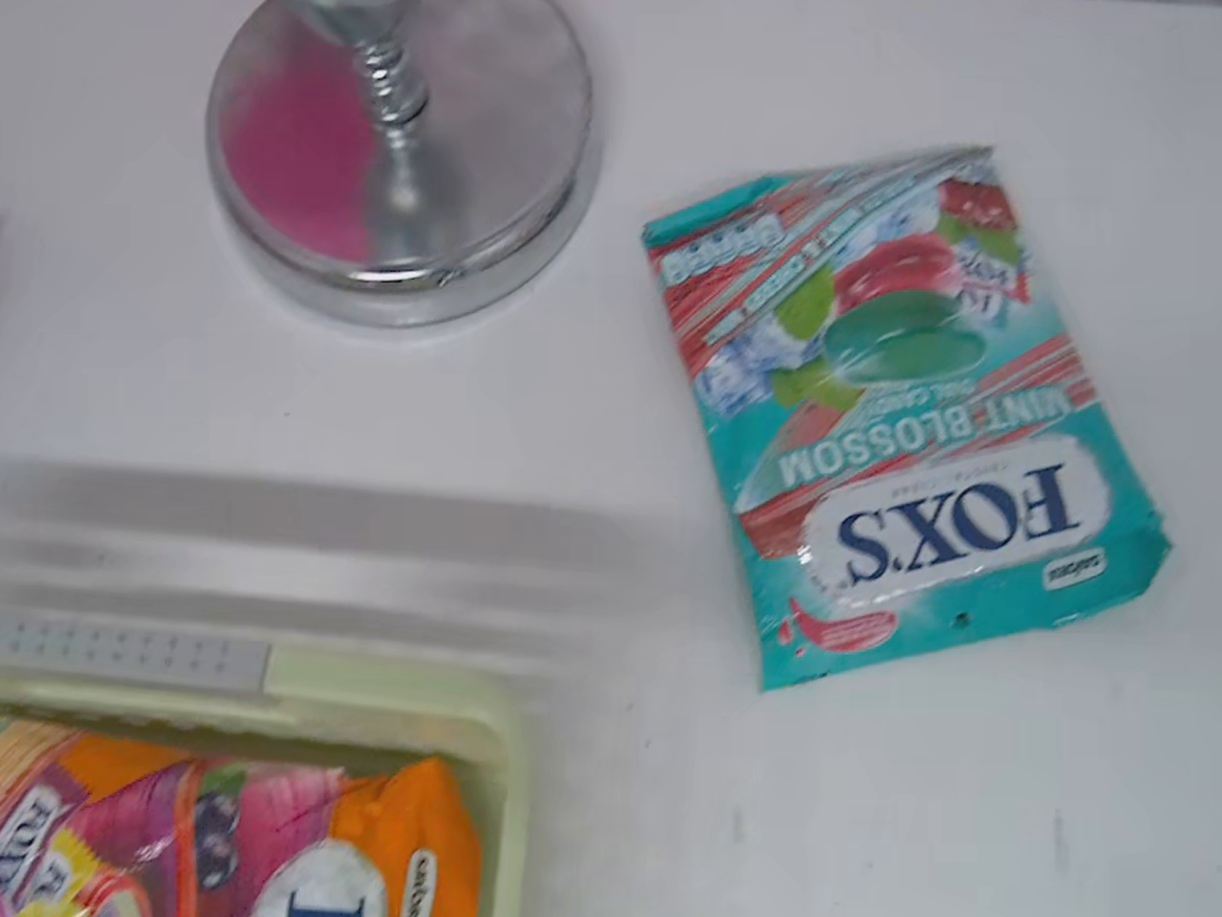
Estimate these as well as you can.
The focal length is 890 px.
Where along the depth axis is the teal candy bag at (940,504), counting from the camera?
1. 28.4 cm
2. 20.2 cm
1.
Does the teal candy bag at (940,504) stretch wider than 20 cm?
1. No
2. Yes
1.
